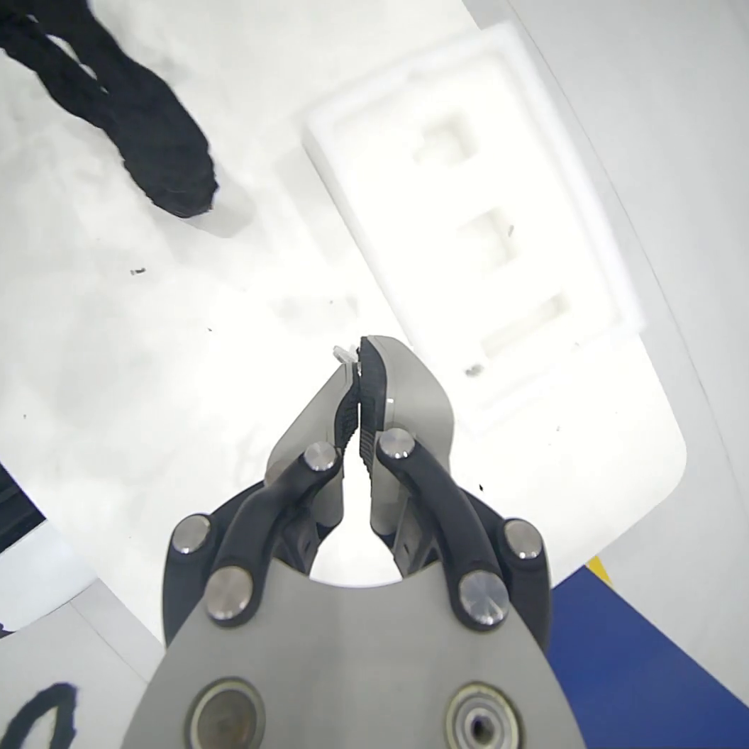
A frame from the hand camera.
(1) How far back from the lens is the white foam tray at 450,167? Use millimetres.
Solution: about 287 millimetres
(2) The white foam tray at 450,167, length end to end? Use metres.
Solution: about 0.306 metres
